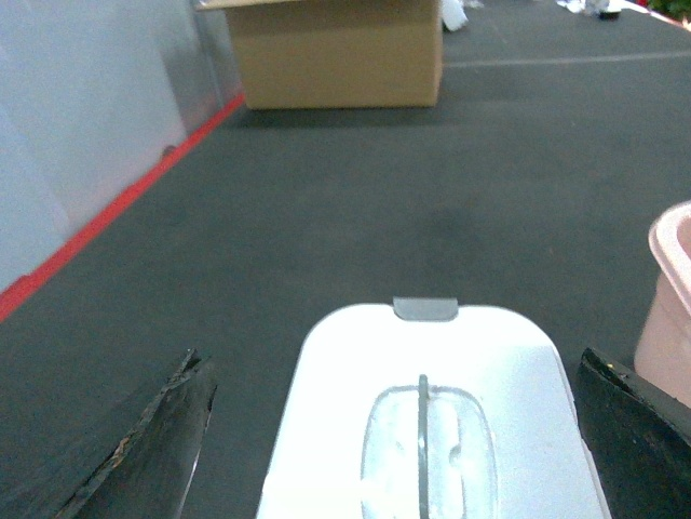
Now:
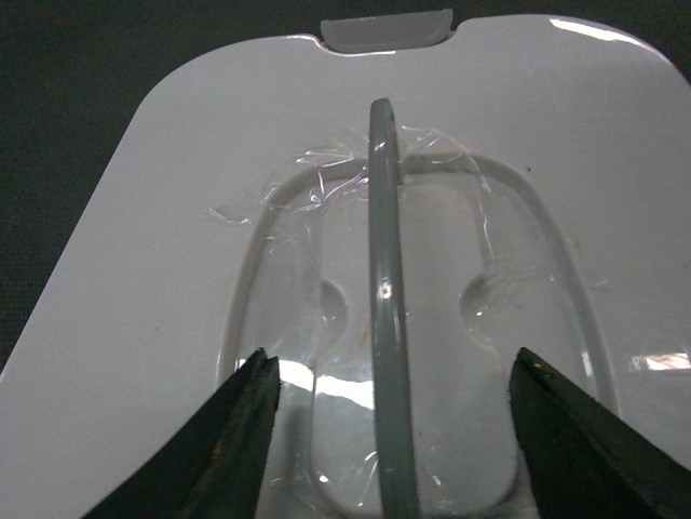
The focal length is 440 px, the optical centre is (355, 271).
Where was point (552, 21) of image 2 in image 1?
[500, 316]
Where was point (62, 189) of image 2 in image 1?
[267, 381]
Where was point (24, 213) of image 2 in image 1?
[251, 392]
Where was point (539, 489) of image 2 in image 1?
on the gripper
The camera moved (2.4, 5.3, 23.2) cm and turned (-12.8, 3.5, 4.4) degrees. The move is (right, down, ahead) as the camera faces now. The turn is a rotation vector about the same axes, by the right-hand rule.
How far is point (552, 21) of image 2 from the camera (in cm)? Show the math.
Same point in image 1: (500, 316)
Lens distortion: small
With the camera's turn undone = (500, 316) rotated by (12.8, -3.5, -4.4) degrees = (471, 207)
Shift in y = 207 − 21 = 186 px
Pixels from centre = 207 − 271 = -64 px
Depth = (focal length × move down − pixels from centre × move ahead) ÷ shift = (440 × 5.3 − (-64) × 23.2) ÷ 186 = (2332 − (-1484.8)) ÷ 186 = 3816.8 ÷ 186 = 20.5 cm
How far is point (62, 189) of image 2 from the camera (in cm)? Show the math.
Same point in image 1: (267, 381)
Lens distortion: small
With the camera's turn undone = (267, 381) rotated by (12.8, -3.5, -4.4) degrees = (247, 289)
Shift in x = 247 − 62 = 185 px
Pixels from centre = 247 − 355 = -108 px
Depth = (focal length × move right − pixels from centre × move ahead) ÷ shift = (440 × 2.4 − (-108) × 23.2) ÷ 185 = (1056 − (-2505.6)) ÷ 185 = 3561.6 ÷ 185 = 19.3 cm
